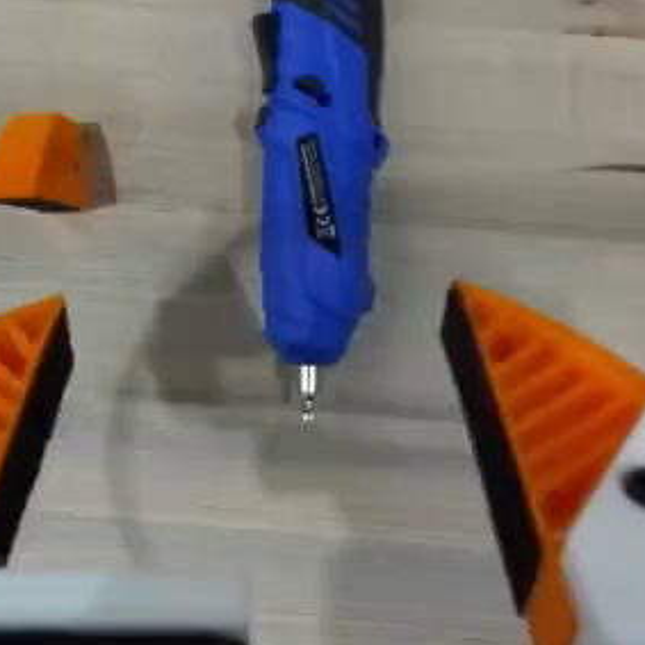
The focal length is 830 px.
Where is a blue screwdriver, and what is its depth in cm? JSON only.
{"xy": [315, 121], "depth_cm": 34.2}
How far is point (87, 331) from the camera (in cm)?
38.8
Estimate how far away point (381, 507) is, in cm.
38.5
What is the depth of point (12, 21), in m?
0.39
